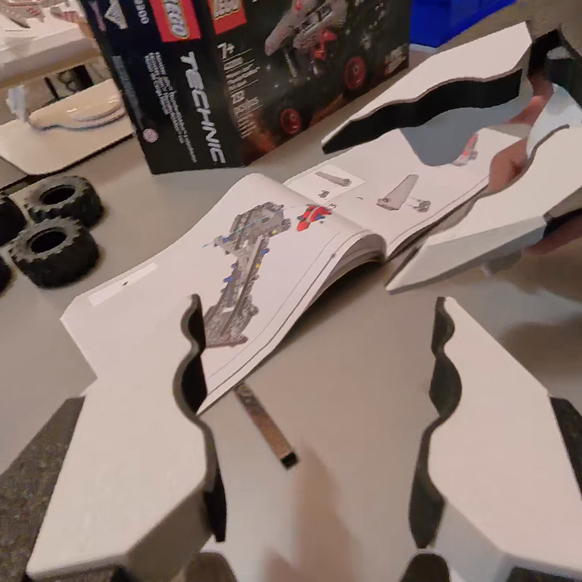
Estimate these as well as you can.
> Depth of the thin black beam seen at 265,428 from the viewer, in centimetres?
About 21.2 cm from the camera.
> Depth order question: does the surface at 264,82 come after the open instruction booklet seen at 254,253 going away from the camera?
Yes.
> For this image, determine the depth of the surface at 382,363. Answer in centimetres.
It's 23.1 cm away.
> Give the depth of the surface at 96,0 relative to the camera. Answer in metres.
I'd say 0.336 m.
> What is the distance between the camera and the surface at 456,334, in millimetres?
Close to 108 mm.
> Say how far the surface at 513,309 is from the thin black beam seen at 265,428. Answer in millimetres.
About 163 mm.
